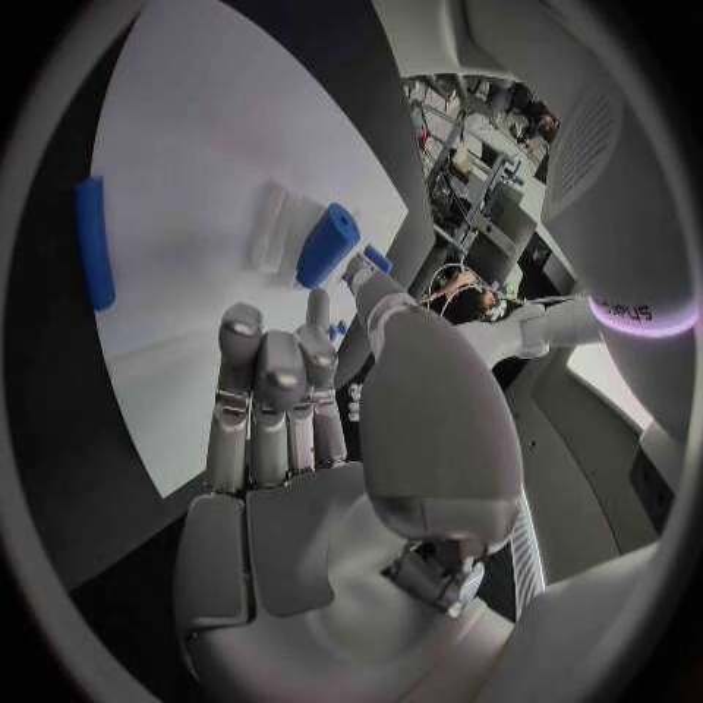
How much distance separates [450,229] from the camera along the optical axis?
1311 mm

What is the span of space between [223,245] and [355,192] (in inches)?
5.55

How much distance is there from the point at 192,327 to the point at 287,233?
9.9cm

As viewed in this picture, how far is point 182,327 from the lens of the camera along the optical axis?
0.115 meters

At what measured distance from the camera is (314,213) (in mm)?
160

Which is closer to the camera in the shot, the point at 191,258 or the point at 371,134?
the point at 191,258

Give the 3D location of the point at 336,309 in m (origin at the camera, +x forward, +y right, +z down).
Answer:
(0.307, -0.016, -0.052)

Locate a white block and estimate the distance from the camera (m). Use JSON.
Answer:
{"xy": [280, 227], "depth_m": 0.133}

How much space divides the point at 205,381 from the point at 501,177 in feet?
5.577

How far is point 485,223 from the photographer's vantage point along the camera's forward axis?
0.946 meters

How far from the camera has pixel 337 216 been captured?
142 millimetres

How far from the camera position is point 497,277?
3.428ft

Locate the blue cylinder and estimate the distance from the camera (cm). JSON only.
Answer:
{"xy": [327, 245], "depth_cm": 14.7}

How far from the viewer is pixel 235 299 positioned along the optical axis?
5.82 inches

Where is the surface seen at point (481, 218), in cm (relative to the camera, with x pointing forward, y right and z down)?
(95.6, 84.2, -66.0)

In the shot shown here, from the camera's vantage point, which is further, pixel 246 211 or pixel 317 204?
pixel 317 204

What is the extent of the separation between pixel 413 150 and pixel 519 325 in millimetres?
403

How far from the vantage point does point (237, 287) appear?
5.63 inches

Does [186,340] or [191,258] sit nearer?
[191,258]
